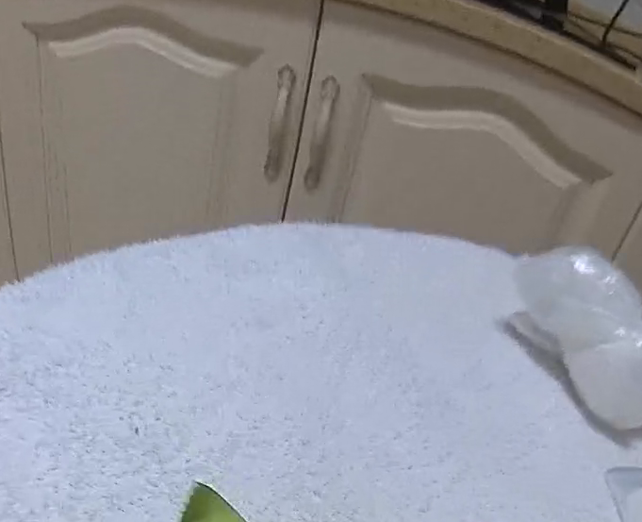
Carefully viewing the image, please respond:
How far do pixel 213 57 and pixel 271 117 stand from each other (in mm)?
101

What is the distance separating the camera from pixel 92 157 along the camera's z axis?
2.579 feet

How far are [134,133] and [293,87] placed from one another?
22.6 centimetres

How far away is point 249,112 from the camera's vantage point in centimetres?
71.8

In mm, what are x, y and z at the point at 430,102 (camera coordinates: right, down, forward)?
(132, -184, 672)

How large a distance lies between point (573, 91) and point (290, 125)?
0.341 m

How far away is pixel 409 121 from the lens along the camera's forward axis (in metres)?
0.690

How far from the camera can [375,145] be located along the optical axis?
717mm

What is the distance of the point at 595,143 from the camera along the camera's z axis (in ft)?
2.136

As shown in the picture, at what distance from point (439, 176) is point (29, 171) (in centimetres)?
57.8

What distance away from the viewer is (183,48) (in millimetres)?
680

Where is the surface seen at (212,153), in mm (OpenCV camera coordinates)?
(-134, -141, 760)

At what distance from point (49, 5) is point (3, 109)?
0.186 meters

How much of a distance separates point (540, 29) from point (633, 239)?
10.89 inches

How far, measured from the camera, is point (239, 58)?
0.680 m

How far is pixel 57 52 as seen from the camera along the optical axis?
69.8cm

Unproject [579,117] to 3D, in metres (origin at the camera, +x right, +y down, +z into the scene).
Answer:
(0.306, -0.176, 0.639)

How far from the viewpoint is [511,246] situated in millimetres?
754
